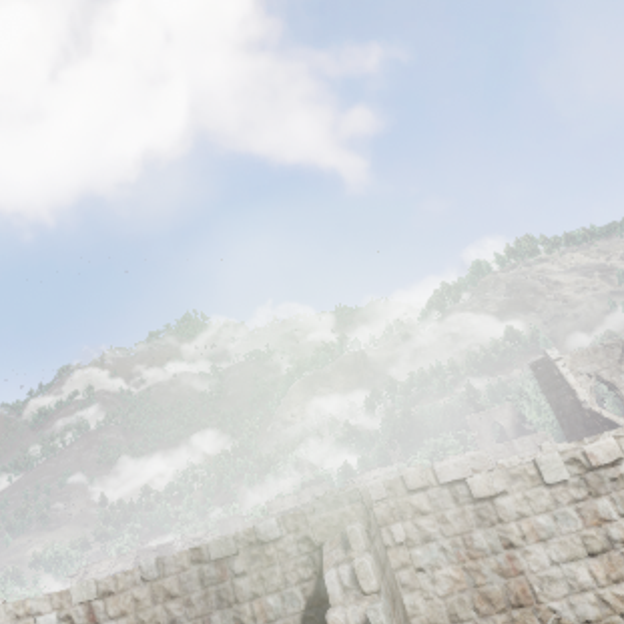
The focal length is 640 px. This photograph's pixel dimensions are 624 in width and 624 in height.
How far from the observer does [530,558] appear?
494 inches

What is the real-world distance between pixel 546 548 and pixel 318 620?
13.7 feet

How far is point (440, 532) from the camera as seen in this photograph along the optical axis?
12.8 meters

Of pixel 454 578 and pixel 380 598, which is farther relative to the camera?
pixel 454 578

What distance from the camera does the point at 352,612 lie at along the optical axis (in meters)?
8.62

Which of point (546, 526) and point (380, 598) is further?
point (546, 526)

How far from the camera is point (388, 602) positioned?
9.37 meters

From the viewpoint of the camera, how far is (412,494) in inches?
513

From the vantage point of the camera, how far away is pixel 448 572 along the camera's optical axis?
41.3 ft

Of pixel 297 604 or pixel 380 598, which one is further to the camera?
pixel 297 604

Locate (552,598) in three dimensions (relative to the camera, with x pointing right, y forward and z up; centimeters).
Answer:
(376, 1235, -462)

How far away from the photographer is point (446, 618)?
12.4 m

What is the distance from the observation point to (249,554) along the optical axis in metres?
13.0

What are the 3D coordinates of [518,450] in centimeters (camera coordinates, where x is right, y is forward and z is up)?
(1597, 5884, -1078)

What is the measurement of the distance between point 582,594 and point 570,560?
0.50 m

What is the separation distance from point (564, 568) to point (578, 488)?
4.39 feet

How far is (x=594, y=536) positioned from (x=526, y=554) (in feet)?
3.79

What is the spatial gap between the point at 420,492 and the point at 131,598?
19.5 feet

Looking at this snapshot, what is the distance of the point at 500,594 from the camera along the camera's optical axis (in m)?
12.4

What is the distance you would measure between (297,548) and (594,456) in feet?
18.2

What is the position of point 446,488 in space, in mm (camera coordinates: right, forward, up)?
(2248, 12987, -3115)
